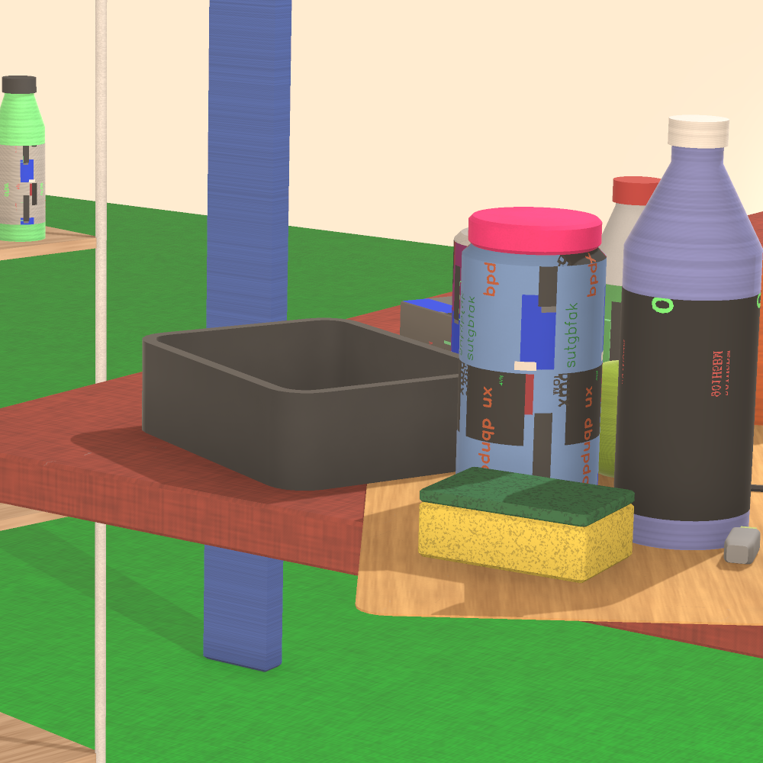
Relative to the camera, the bin at pixel <304, 421> sits at a depth of 1.5 meters.
The sponge at pixel <526, 523> is at a depth of 1.4 meters.
As far as I can tell, the bottle at pixel <689, 349> is 1.4 meters from the camera.
As far as I can tell, the plug at pixel <742, 545> is 1.4 meters from the camera.
The spot at pixel <693, 436> is at a depth of 1.4 meters.
The segment joining the bin at pixel <304, 421> and the bottle at pixel <689, 349> has a length of 0.2 meters.
